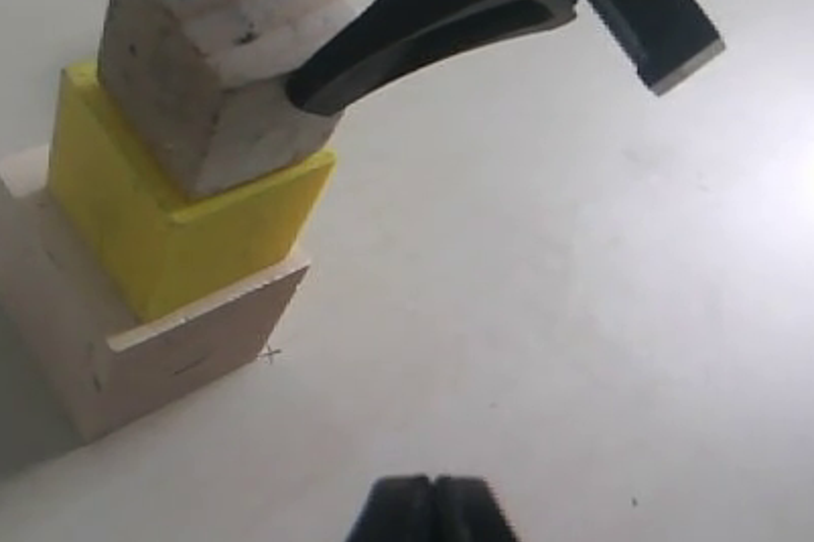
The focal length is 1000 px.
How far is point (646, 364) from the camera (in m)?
0.495
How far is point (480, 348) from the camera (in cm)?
46.2
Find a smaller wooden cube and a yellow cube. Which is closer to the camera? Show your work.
Smaller wooden cube: at (220, 11), depth ≈ 25.5 cm
Yellow cube: at (171, 250), depth ≈ 28.6 cm
Comparison: 25.5 < 28.6
Closer to the camera: smaller wooden cube
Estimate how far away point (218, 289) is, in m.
0.333
